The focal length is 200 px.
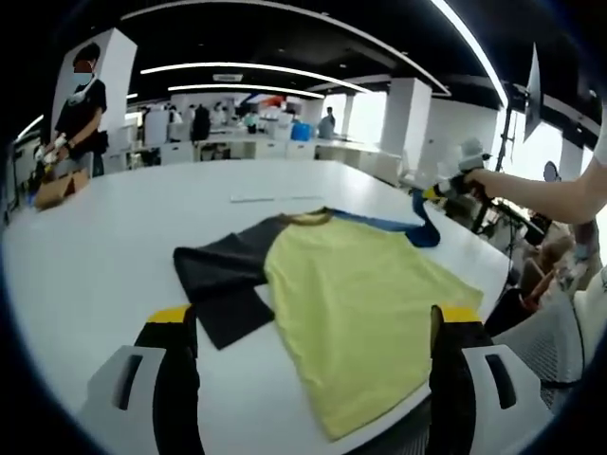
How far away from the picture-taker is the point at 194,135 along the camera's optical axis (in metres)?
1.863

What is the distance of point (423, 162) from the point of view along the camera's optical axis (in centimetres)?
403.8

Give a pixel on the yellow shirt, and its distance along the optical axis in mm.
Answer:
[356, 308], 262 mm

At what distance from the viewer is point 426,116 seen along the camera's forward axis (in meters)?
3.432

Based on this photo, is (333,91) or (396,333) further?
(333,91)

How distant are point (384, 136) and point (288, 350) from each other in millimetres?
4592

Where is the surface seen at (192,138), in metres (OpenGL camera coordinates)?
(-1.390, 0.989, -1.885)

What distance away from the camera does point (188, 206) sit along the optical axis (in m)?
0.479

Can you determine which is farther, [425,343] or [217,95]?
[217,95]

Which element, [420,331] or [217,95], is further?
[217,95]

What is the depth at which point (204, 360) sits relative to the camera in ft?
0.530

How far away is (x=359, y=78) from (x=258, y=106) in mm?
3055

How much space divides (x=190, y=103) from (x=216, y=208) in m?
6.226

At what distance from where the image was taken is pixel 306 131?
2518mm

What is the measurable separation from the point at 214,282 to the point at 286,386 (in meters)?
0.175

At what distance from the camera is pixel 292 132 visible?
8.220 feet

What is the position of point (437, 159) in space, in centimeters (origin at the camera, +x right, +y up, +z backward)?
(281.6, 144.4, -371.5)

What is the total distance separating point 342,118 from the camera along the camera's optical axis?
5385 mm
